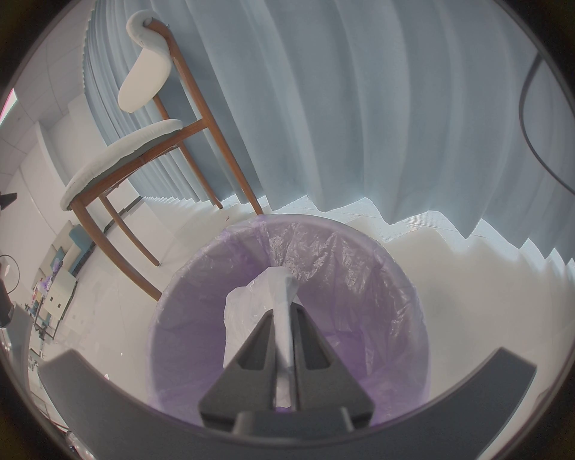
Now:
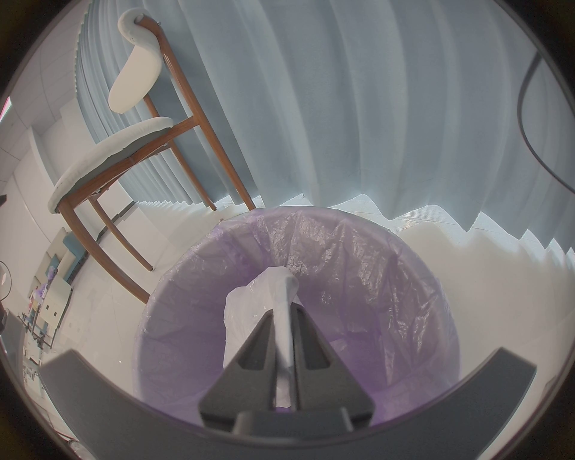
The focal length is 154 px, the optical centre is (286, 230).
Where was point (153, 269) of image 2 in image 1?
[159, 264]
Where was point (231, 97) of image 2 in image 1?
[238, 101]
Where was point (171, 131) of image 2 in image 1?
[181, 132]
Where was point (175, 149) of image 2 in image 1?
[184, 148]
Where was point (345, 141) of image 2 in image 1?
[349, 147]
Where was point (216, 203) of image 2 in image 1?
[222, 201]
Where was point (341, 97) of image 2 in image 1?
[346, 104]
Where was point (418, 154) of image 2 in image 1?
[420, 161]
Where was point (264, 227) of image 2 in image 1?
[266, 232]
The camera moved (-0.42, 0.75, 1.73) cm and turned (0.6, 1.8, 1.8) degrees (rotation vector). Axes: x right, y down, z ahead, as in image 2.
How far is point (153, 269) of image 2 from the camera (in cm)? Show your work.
In image 1: (159, 264)
Lens distortion: too large to triangulate
Estimated depth ≈ 56.6 cm
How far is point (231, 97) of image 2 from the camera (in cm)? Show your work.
In image 1: (238, 101)
Lens distortion: too large to triangulate
Estimated depth ≈ 31.5 cm
